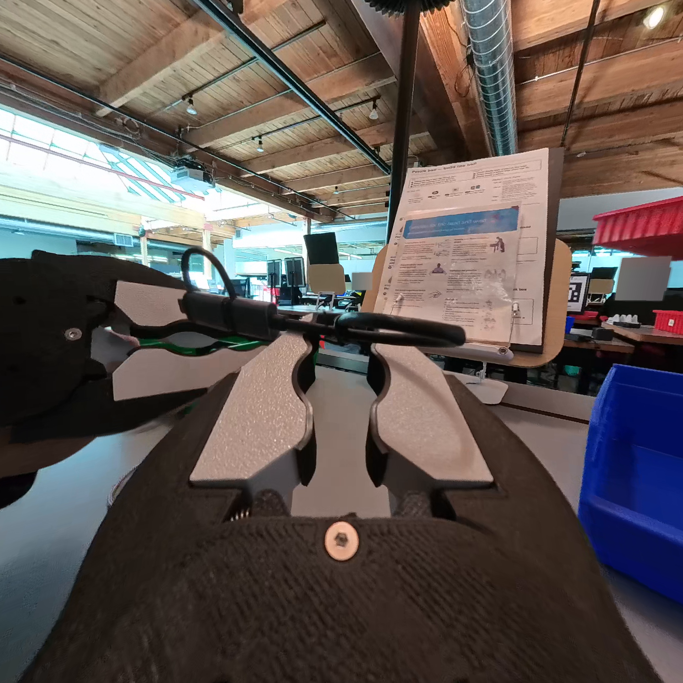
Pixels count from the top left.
closer to camera: the surface at column 153, row 340 or the surface at column 676, row 242? Format: JSON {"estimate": "surface at column 153, row 340"}
What's the distance from my viewpoint to the surface at column 163, row 54 (millimeters)? Format: JSON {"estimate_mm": 3046}
What distance separates the surface at column 322, row 631 from the camera (millimeters)? Format: JSON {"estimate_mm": 40}
Which one is less deep in the scene, the surface at column 356, row 480 or the surface at column 332, row 88? Format: JSON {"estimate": "surface at column 356, row 480"}
What distance separates the surface at column 88, row 311 from the camera (millimeters)? Format: JSON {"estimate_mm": 138}
Work out how far the surface at column 332, row 88 is from the surface at column 356, row 480. Use millimeters. Format: JSON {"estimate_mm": 4444}
Length of the straight line joining the surface at column 153, row 340 and the surface at column 322, row 631 (millimeters)? Format: JSON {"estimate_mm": 347}
